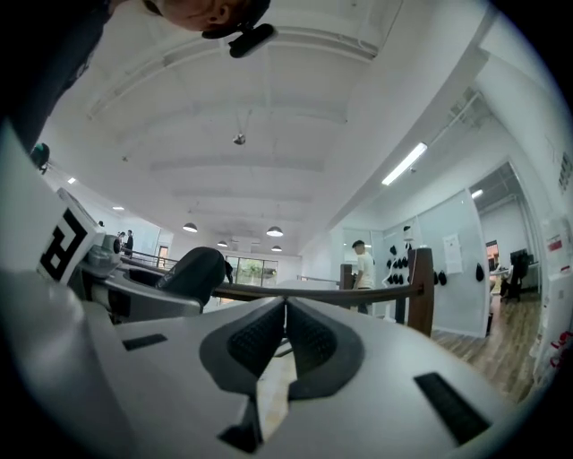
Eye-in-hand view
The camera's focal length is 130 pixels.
<question>In terms of distance from the camera, does the spot at [202, 131] exceed the spot at [176, 307]? Reply YES or NO.</question>
<answer>YES</answer>
<question>Does the spot at [360, 124] or the spot at [372, 212] sit farther from the camera?</question>
<answer>the spot at [372, 212]</answer>
<question>Range to the spot at [391, 224]?</question>
<answer>315 centimetres</answer>
<question>What distance separates the spot at [379, 284] from the camera?</question>
<answer>309 centimetres</answer>
<question>Distance, the spot at [391, 224] to the spot at [176, 307]?</question>
<answer>421 centimetres</answer>
